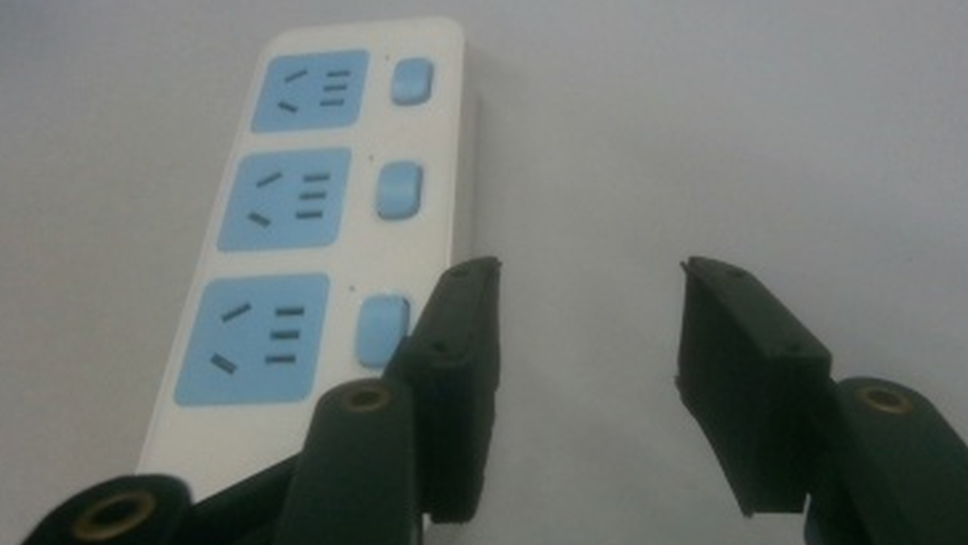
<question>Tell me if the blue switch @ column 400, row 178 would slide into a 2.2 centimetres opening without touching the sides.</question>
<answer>Yes.</answer>
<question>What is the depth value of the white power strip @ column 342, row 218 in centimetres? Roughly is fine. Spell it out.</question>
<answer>Fifteen centimetres.</answer>
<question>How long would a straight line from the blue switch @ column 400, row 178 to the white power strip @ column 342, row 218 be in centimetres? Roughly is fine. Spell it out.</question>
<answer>Two centimetres.</answer>
